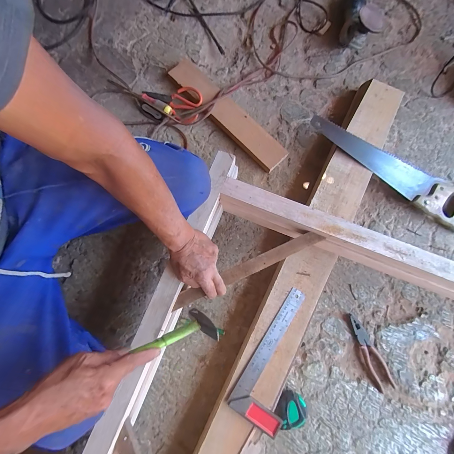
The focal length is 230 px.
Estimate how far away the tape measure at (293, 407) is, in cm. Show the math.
Endpoints: (288, 388), (288, 430)
Physical span: about 10.0 cm
Apparent span = 430 - 388 = 42 px
Depth = focal length * physical span / apparent span = 230 * 10.0 / 42 = 54.8 cm
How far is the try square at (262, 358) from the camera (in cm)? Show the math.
Endpoints: (294, 287), (271, 437)
Physical span: about 35.2 cm
Apparent span = sqrt((294 - 271)^2 + (437 - 287)^2) = 152 px
Depth = focal length * physical span / apparent span = 230 * 35.2 / 152 = 53.3 cm
